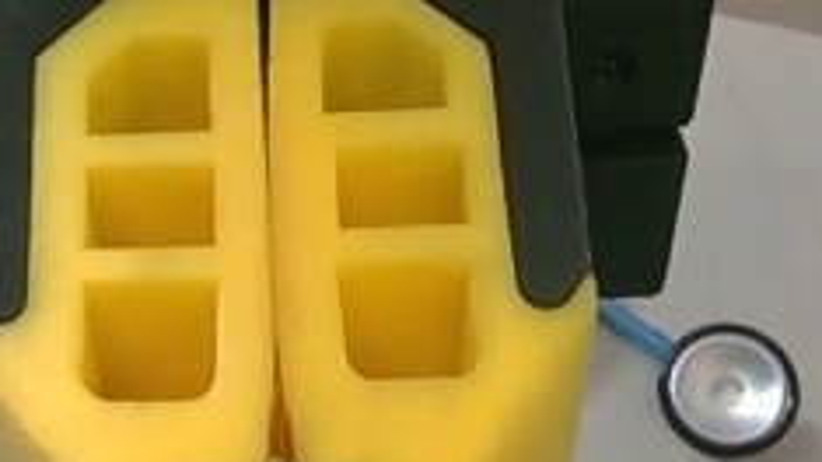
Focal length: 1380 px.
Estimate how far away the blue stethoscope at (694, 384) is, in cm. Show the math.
Actual size ≈ 4.0 cm
Edge pixels: (684, 440), (705, 326)
Size in the image = √((705 − 684)² + (440 − 326)²) = 116 px
Depth = focal length × actual size / size in the image = 1380 × 4.0 / 116 = 47.6 cm
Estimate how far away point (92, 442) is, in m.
0.102
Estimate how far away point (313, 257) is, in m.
0.109
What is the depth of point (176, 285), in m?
0.108
